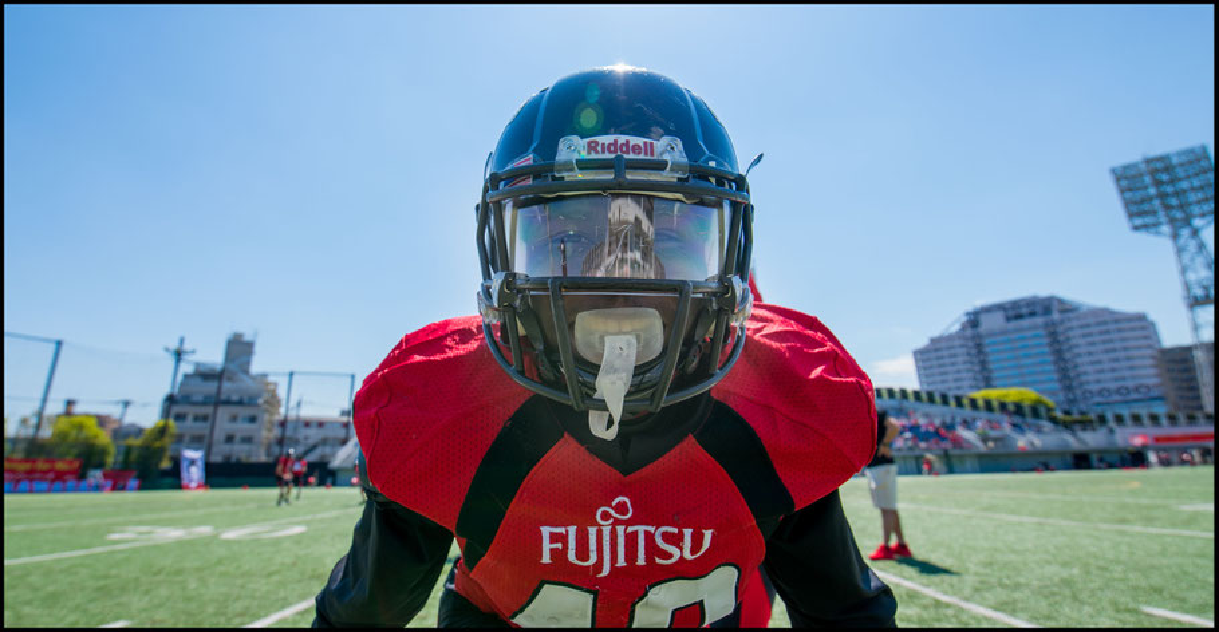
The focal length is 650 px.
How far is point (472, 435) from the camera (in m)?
0.557
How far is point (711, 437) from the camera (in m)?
0.566
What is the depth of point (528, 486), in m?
0.547
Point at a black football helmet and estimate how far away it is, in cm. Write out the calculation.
Position in the image: (615, 243)
Edge pixels: (612, 68), (618, 417)
Apparent size = √((618 − 612)² + (417 − 68)²) = 349 px
True size ≈ 31.0 cm
Distance = focal length × true size / apparent size = 650 × 31.0 / 349 = 57.7 cm
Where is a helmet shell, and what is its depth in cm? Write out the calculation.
Position in the image: (614, 117)
Edge pixels: (509, 122), (718, 119)
Apparent size = √((718 − 509)² + (122 − 119)²) = 209 px
True size ≈ 20.0 cm
Distance = focal length × true size / apparent size = 650 × 20.0 / 209 = 62.2 cm
